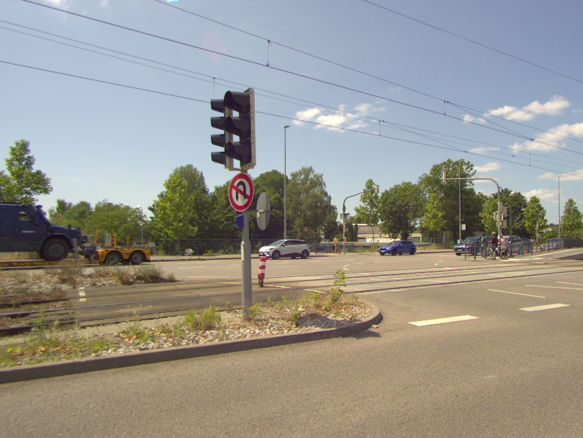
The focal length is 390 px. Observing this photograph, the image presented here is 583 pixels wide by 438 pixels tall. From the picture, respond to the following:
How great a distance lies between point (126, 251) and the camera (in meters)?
23.1

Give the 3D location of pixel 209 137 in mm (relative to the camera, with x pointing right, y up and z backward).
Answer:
(-1278, 1236, -6227)

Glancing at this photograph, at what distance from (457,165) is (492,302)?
72871 mm

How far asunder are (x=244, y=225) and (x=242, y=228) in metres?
3.77

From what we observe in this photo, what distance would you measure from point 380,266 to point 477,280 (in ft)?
17.1

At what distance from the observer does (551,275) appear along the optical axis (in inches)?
505

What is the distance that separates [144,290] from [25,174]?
23.1 m

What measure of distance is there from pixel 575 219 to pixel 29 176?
83687 millimetres

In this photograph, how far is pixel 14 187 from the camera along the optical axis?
92.3ft

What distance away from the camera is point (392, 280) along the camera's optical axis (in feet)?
37.3

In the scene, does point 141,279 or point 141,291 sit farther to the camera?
point 141,279

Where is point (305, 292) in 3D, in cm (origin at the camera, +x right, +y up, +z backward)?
(29, -144, -790)

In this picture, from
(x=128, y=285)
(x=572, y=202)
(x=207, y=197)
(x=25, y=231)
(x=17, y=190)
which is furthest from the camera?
(x=572, y=202)

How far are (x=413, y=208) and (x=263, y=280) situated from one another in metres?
70.6

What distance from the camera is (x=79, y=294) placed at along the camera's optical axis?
29.4 ft

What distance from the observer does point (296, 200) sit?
7263cm

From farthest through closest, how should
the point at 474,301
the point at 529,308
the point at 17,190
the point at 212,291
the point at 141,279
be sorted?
the point at 17,190, the point at 141,279, the point at 212,291, the point at 474,301, the point at 529,308

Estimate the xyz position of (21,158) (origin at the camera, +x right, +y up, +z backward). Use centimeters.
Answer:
(-1874, 402, -2808)

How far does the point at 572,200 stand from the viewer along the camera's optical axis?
237 feet

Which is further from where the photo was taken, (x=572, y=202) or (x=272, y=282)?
(x=572, y=202)

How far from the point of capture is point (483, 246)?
84.9 feet

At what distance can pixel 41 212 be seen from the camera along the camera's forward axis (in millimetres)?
22574

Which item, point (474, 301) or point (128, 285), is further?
point (128, 285)
